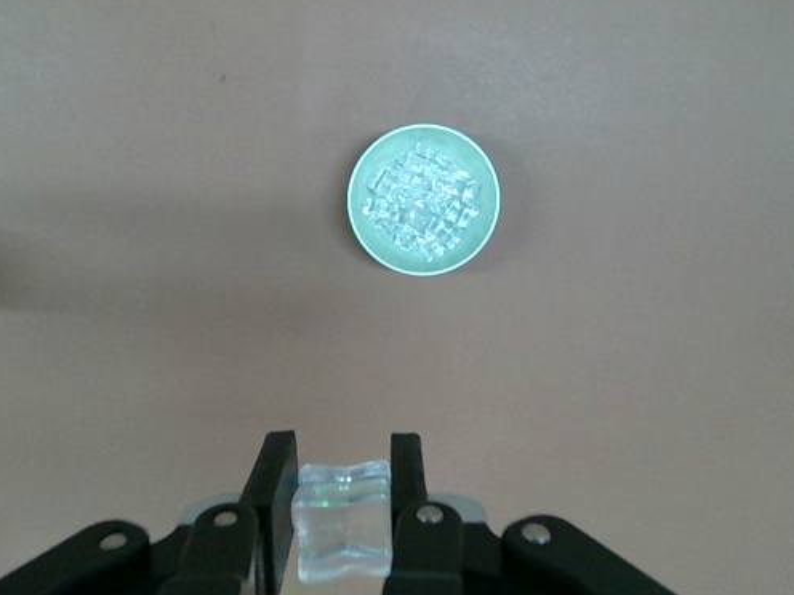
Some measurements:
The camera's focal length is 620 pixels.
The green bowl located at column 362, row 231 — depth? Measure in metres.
0.573 metres
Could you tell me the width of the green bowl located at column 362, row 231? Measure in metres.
0.139 metres
